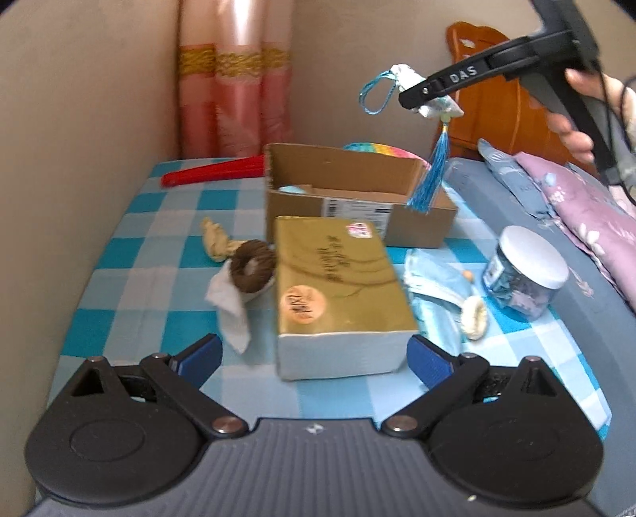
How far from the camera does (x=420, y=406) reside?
0.066m

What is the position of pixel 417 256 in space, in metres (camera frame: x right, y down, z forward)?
(0.104, -0.011, 0.285)

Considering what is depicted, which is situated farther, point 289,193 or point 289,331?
point 289,193

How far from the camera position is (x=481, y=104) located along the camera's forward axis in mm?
939

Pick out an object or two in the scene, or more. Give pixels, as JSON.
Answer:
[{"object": "open brown cardboard box", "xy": [350, 194]}]

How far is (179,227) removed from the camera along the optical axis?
341 millimetres

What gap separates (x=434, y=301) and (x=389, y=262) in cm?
7.3

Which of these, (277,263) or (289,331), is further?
(277,263)

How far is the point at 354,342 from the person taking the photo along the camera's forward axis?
7.39 inches

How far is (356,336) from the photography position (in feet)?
0.606

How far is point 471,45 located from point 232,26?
1017 millimetres

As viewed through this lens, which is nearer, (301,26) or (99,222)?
(99,222)

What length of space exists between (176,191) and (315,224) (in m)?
0.263

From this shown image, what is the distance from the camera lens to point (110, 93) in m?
0.256

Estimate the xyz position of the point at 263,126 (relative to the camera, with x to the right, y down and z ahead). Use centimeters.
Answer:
(-11.9, -32.7, 62.7)

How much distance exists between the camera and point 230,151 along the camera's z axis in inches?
22.25

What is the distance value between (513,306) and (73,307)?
0.477 m

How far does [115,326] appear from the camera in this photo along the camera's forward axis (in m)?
0.225
